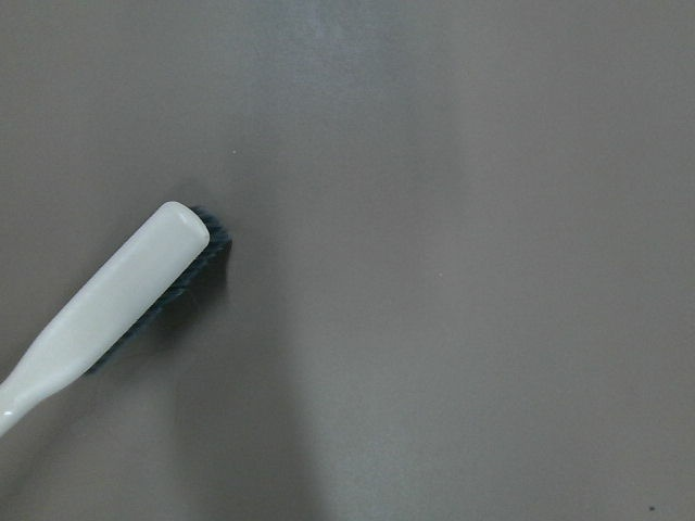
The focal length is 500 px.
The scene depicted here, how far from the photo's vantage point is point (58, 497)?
365mm

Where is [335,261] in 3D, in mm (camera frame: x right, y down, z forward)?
(-10, 2, 366)

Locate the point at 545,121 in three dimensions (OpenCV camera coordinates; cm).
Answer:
(14.4, -10.1, 36.7)

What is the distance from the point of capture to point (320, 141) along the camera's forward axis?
1.204ft

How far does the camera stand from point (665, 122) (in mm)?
367

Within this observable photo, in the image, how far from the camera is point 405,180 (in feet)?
1.203

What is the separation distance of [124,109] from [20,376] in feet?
0.641

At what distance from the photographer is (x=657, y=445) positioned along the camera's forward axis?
36.4cm

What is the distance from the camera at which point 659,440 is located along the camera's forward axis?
36.4 centimetres

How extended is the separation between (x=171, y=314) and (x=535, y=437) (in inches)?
11.03

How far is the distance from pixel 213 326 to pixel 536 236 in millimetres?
245

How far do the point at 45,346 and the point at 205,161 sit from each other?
0.532ft

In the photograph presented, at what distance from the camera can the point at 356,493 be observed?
0.364m

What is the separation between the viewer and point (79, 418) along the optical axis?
366mm

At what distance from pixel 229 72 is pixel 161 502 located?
31.8cm

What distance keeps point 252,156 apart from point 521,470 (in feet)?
0.987

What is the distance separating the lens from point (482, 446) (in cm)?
36.4

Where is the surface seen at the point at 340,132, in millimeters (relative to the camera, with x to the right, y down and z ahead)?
(-6, -92, 367)
